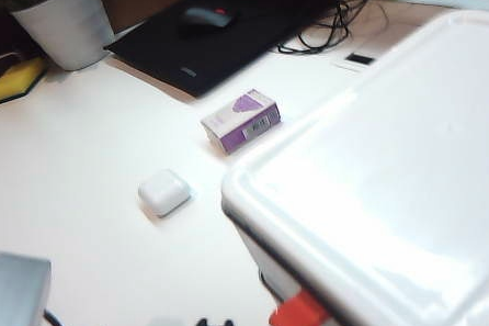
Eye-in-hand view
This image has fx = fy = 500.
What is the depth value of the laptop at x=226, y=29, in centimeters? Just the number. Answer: 75.7
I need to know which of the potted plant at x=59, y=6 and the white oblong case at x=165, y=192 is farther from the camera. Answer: potted plant
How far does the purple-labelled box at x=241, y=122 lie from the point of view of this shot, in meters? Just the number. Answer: 0.521
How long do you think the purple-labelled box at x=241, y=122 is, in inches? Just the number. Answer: 3.1
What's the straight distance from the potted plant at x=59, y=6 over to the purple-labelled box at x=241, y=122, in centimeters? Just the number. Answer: 50.6
